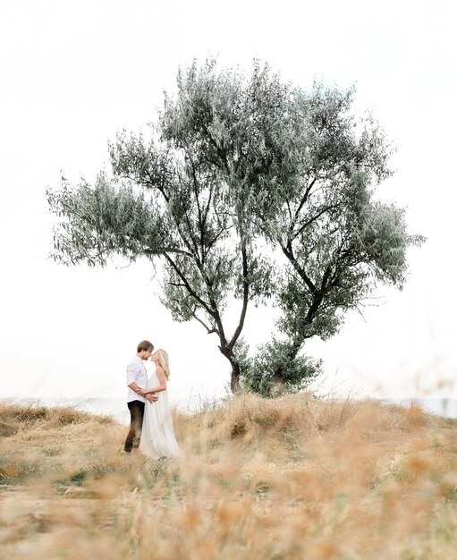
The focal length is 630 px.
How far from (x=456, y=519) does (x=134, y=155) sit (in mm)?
18213

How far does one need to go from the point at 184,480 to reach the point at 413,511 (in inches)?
38.0

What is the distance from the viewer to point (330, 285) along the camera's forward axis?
20562mm

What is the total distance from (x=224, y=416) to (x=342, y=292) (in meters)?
7.84

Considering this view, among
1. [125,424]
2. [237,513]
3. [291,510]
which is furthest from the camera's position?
[125,424]

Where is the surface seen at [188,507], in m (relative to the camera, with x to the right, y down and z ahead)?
(-0.15, 0.84, 2.35)

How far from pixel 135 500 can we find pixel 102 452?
7.06 meters

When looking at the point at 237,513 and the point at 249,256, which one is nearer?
the point at 237,513

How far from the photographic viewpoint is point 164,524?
8.80ft

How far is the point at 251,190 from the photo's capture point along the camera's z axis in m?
18.8

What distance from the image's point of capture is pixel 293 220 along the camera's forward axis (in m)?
19.8

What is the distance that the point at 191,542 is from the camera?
2.33 metres

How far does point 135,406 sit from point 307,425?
422cm

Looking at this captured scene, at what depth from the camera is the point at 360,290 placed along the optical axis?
20.5 meters

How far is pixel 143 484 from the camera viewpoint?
2418 millimetres

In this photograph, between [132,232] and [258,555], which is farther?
[132,232]

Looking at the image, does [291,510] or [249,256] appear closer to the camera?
[291,510]

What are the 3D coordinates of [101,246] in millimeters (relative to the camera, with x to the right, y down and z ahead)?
(-3924, -1036, 19609)

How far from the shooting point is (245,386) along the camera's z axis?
65.1 feet

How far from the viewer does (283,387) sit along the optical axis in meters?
20.1

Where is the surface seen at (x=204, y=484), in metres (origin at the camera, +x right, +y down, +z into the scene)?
(-0.08, 0.71, 2.19)

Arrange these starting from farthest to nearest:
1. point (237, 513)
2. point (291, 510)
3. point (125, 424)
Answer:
point (125, 424) → point (291, 510) → point (237, 513)

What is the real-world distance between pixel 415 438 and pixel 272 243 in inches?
676
